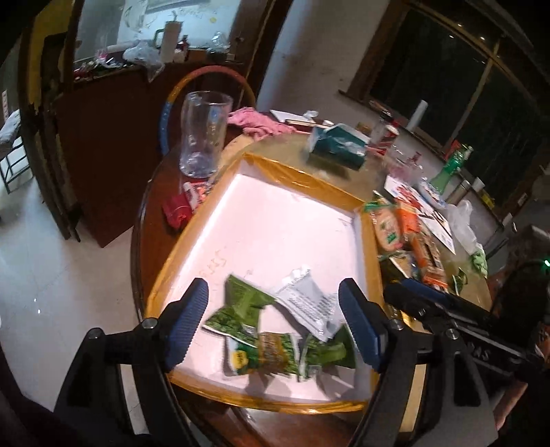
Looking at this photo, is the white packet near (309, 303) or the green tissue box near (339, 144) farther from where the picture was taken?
the green tissue box
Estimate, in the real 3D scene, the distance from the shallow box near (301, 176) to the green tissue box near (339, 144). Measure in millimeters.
215 mm
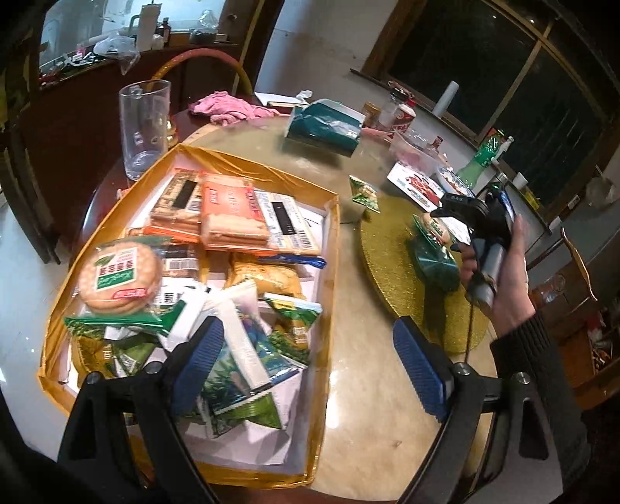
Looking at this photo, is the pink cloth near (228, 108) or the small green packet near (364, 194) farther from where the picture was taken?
the pink cloth
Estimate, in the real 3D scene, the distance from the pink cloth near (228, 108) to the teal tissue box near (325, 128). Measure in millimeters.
240 mm
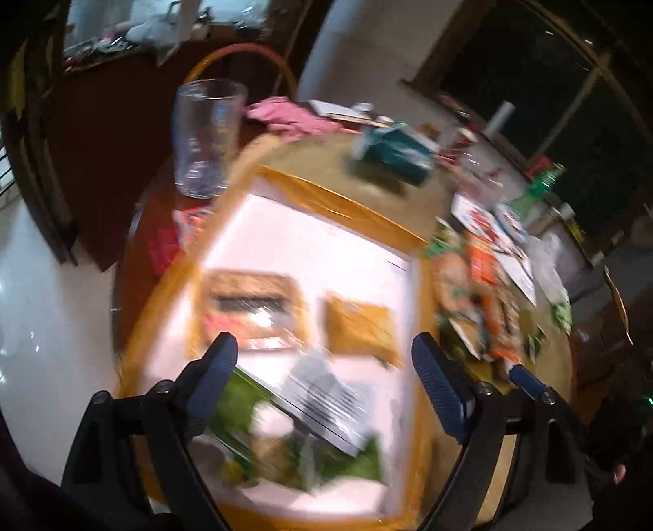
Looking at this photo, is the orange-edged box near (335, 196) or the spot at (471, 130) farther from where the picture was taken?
the spot at (471, 130)
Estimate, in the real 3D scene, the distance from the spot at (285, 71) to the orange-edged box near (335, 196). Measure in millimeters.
1349 mm
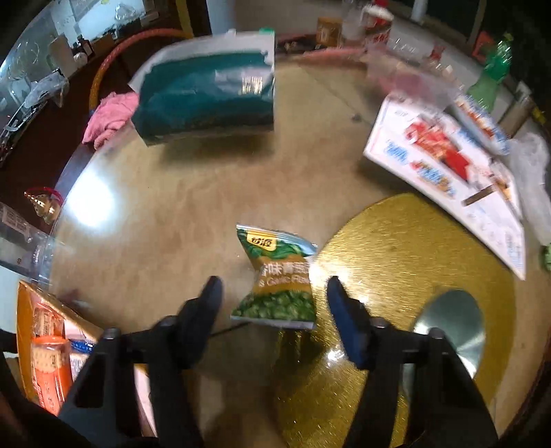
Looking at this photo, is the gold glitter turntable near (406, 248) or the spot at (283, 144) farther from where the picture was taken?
the spot at (283, 144)
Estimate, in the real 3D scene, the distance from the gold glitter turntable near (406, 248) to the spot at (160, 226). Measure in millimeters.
234 mm
